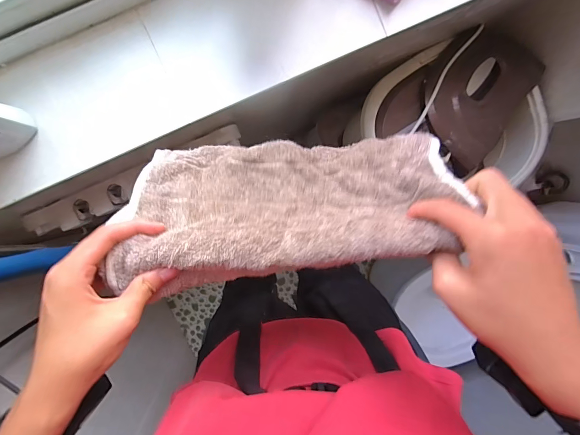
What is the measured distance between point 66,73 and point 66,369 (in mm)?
400

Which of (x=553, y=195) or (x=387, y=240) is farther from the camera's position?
(x=553, y=195)

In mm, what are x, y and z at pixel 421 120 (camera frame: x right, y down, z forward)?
(251, -187, 665)

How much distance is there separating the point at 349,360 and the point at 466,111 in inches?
21.28

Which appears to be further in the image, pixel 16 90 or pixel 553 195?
pixel 553 195

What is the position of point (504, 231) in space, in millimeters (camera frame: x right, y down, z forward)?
(141, 9, 231)

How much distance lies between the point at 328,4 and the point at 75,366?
1.682ft

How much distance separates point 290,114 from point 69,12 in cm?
64.8

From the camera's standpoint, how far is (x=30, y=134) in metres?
0.442

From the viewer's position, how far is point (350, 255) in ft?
0.895

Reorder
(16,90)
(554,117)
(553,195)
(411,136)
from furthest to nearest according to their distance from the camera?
1. (553,195)
2. (554,117)
3. (16,90)
4. (411,136)

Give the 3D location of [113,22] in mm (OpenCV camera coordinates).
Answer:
(-241, -265, 451)

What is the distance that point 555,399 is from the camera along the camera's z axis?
23.2 cm

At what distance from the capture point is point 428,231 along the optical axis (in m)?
0.270

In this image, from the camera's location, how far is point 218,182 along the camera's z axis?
1.123 feet

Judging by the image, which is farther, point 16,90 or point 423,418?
point 16,90

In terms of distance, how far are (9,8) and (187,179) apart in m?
0.302

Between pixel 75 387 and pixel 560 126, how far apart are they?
141.9 centimetres

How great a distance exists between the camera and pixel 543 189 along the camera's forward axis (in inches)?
49.00

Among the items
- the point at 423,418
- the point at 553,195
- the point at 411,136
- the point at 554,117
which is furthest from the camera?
the point at 553,195

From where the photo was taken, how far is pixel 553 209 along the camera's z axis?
3.778 ft

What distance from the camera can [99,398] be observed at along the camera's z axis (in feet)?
1.037

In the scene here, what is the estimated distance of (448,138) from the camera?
2.209 feet
